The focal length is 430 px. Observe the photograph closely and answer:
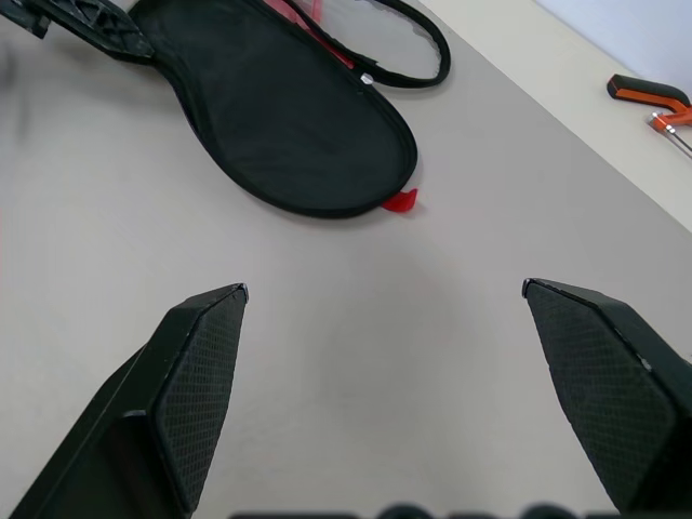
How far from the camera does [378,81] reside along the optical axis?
0.402m

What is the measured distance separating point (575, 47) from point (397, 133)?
371mm

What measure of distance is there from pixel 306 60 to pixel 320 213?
0.165 meters

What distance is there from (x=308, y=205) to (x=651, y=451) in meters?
0.257

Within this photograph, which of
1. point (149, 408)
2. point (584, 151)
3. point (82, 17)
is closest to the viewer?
point (149, 408)

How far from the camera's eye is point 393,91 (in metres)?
0.402

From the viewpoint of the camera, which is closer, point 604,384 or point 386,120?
point 604,384

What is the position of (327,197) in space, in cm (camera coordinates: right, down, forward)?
(-0.8, -4.3, 31.0)

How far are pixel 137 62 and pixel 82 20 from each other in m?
0.042

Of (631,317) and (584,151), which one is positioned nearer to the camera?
(631,317)

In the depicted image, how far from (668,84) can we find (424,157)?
1.452ft

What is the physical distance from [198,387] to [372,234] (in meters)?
0.241

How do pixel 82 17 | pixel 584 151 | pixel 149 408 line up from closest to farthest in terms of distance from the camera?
1. pixel 149 408
2. pixel 82 17
3. pixel 584 151

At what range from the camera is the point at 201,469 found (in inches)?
2.92

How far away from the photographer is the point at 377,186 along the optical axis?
326 mm

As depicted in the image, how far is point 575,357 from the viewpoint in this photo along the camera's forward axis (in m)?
0.082

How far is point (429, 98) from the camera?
16.02 inches

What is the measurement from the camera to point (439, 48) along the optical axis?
45.7 cm

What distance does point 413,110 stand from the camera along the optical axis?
39.2 centimetres

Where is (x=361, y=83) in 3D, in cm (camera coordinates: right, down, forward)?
(2.1, -15.6, 38.1)

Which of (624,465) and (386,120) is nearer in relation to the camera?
(624,465)

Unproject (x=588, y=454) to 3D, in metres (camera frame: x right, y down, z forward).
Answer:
(0.047, 0.037, 0.078)

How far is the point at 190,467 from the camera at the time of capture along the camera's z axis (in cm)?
6.9
